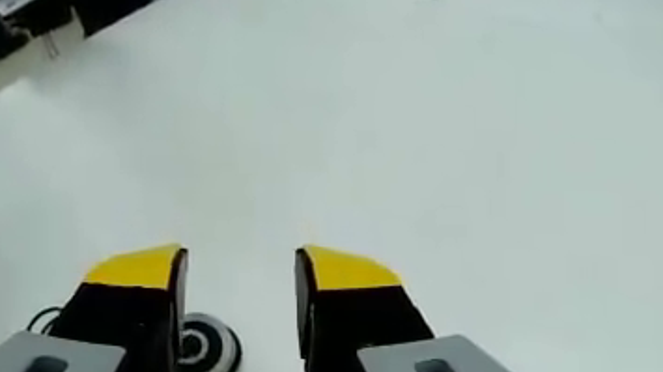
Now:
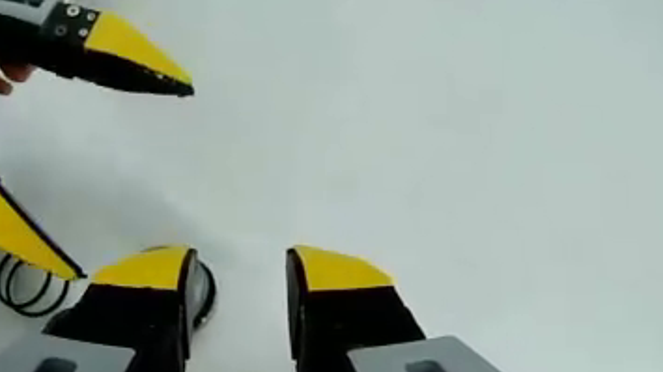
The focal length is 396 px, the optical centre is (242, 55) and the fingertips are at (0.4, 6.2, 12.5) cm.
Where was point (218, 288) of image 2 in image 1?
[241, 345]
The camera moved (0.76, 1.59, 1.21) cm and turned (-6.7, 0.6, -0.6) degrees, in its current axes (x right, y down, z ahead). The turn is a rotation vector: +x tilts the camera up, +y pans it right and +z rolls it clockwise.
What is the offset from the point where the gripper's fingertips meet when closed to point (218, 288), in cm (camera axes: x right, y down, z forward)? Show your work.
Match in image 1: (241, 345)
Lens distortion: too large to triangulate
Depth ≈ 16.0 cm
Right of the camera ≈ -1.1 cm
Down from the camera ≈ 10.7 cm
From the fingertips = (right, down, depth) - fingertips = (-1.1, 10.7, 16.0) - (0.4, 6.2, 12.5) = (-1.5, 4.5, 3.5) cm
Between the fingers? no
